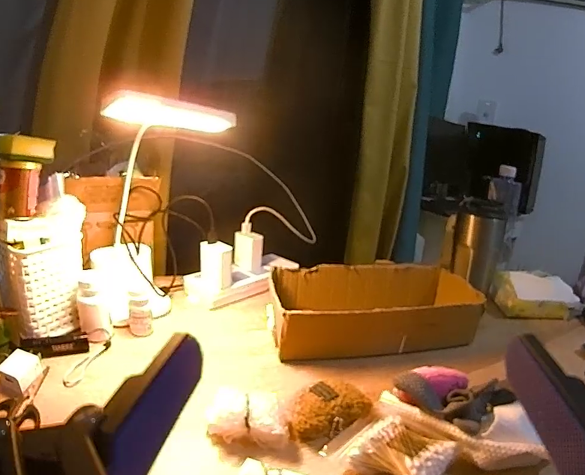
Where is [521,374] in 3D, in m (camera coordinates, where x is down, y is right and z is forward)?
(0.041, 0.066, 0.087)

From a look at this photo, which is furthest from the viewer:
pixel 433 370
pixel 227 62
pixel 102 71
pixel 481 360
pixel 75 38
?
pixel 227 62

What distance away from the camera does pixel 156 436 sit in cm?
8.3

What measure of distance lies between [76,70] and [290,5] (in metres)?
0.86

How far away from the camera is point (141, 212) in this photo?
50.7cm

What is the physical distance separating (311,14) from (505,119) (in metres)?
1.43

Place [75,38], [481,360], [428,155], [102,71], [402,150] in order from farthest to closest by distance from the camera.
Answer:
[428,155] > [402,150] > [102,71] > [75,38] > [481,360]

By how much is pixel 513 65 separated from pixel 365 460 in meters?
2.36

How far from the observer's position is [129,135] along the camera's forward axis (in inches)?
21.94

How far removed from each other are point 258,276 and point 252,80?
0.74 meters

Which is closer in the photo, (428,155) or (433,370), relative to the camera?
(433,370)

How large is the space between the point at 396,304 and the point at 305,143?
2.654 feet

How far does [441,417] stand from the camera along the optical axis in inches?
10.21

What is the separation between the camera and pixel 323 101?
1.23 meters

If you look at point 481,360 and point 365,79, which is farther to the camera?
point 365,79

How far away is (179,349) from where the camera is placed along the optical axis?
10.1 centimetres

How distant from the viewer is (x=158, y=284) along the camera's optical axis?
0.55m

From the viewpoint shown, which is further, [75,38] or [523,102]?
[523,102]

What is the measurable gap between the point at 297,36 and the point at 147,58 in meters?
0.74

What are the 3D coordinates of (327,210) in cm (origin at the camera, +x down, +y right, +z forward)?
(-9.2, 12.1, 125.7)

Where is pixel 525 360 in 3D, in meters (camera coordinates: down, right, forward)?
(0.036, 0.066, 0.086)

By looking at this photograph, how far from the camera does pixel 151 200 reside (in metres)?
0.51

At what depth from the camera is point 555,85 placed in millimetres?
1639
